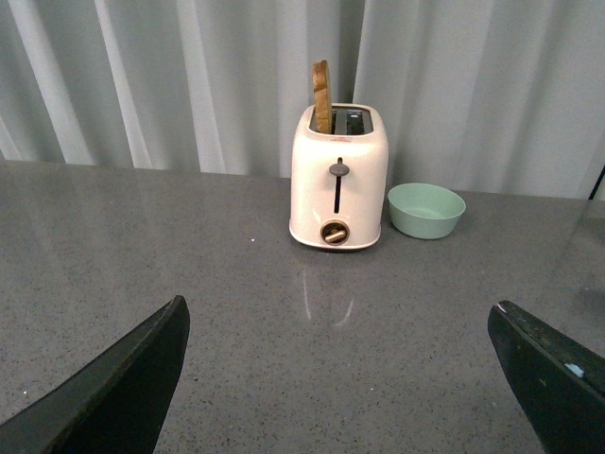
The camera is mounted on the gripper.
closest to cam between the spot at pixel (115, 148) and the spot at pixel (515, 334)? Reply in plain English. The spot at pixel (115, 148) and the spot at pixel (515, 334) differ in depth, and the closer of them is the spot at pixel (515, 334).
closest to cam between the spot at pixel (198, 230) and the spot at pixel (75, 49)? Reply in plain English. The spot at pixel (198, 230) and the spot at pixel (75, 49) differ in depth, and the closer of them is the spot at pixel (198, 230).
closest to cam between the spot at pixel (74, 174) and the spot at pixel (246, 382)? Reply in plain English. The spot at pixel (74, 174) and the spot at pixel (246, 382) differ in depth, and the closer of them is the spot at pixel (246, 382).
Find the real distance, not the image one, between the spot at pixel (43, 28) and the spot at pixel (75, 49). Reply in plain English. From the spot at pixel (43, 28) to the spot at pixel (75, 49) it is 2.1 inches.
